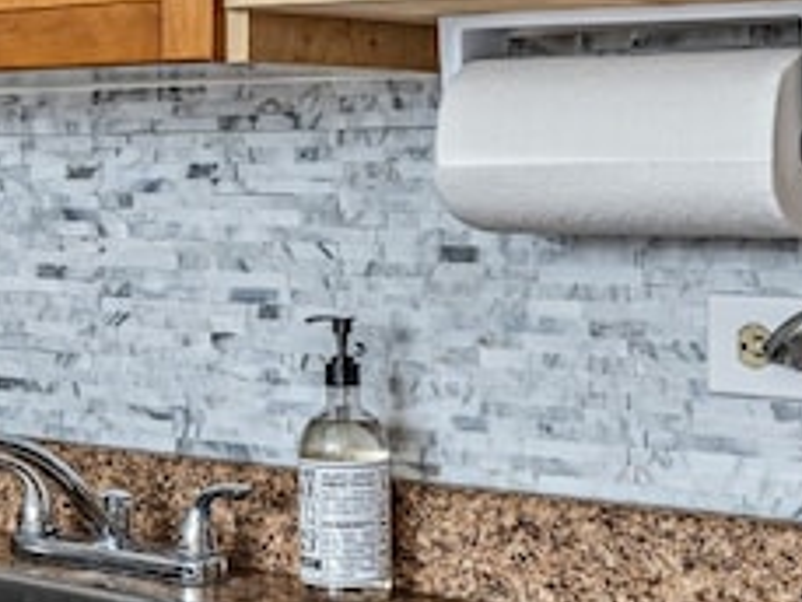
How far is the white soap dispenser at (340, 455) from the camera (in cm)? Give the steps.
Edge pixels: (346, 316), (346, 594)
Real span ~ 24.5 cm
Apparent span = 594 - 316 = 278 px
Focal length ~ 2210 px
Depth = focal length * real span / apparent span = 2210 * 24.5 / 278 = 194.8 cm
